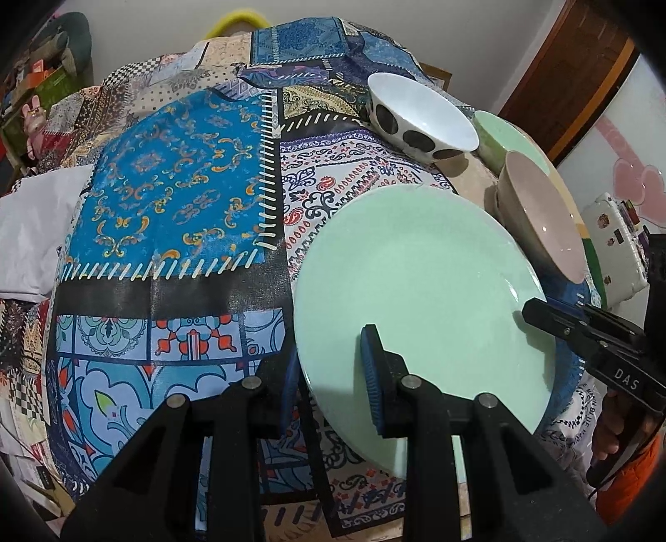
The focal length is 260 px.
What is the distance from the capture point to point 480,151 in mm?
288

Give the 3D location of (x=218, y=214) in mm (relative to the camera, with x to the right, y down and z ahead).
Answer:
(-88, -42, 178)

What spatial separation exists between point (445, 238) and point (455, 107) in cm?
23.3

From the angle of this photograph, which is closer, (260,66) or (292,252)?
(292,252)

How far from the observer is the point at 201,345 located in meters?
0.138

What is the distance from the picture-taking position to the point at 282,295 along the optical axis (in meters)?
0.159

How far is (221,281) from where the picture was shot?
0.157 metres

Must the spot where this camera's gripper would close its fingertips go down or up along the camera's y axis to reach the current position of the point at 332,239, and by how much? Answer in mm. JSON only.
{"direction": "up", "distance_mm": 51}

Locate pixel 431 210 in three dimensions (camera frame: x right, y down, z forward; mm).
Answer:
(68, -42, 167)

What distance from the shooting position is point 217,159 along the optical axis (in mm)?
206

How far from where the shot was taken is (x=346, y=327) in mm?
122

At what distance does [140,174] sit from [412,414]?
27.1cm

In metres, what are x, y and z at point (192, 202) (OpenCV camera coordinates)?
(-0.114, -0.054, 0.180)

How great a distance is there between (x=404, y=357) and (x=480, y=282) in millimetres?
83

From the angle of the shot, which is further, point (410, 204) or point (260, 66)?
point (260, 66)

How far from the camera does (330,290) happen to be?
12.7 centimetres

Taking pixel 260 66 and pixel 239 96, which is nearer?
pixel 239 96

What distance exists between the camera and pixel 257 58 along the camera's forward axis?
1.540ft

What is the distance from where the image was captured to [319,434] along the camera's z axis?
12.0 centimetres

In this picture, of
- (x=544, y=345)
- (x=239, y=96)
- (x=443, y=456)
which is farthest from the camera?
(x=239, y=96)

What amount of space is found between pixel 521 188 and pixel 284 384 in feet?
1.040

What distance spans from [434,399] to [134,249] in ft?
0.672

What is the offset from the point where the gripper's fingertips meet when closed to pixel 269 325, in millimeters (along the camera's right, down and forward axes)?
(-39, -1, 20)

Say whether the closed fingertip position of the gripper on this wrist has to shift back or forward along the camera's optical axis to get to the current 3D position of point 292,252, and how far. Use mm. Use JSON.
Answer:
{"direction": "forward", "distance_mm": 39}

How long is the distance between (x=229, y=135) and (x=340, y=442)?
0.281 metres

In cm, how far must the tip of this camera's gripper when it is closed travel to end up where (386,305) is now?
3.3

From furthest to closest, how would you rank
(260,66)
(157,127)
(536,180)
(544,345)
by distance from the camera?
1. (260,66)
2. (536,180)
3. (157,127)
4. (544,345)
